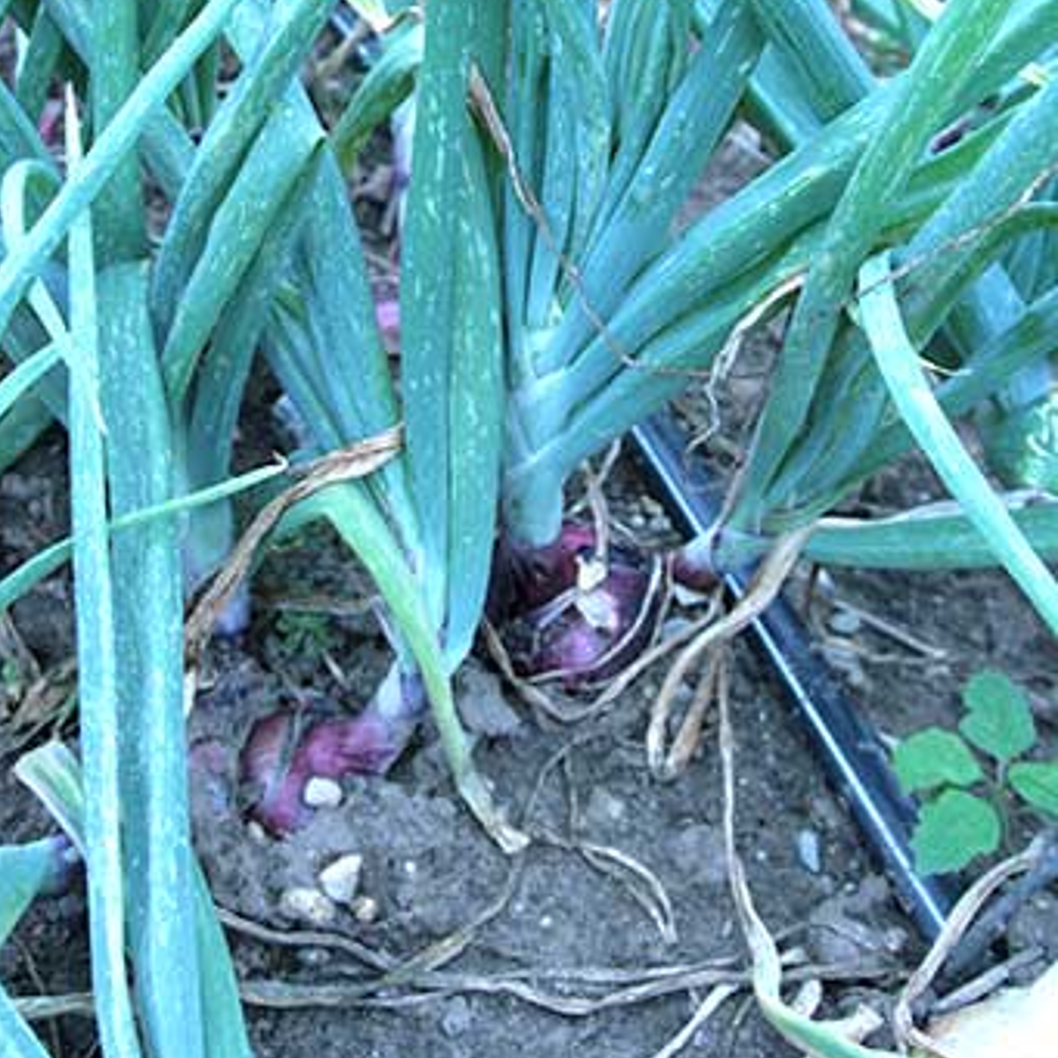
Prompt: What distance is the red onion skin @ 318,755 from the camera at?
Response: approx. 1.065 m

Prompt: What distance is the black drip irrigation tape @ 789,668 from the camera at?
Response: approx. 1.104 m

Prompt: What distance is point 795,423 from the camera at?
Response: approx. 0.997 m

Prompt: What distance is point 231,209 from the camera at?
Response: approx. 0.938 m

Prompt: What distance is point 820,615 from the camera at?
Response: approx. 1.147 m

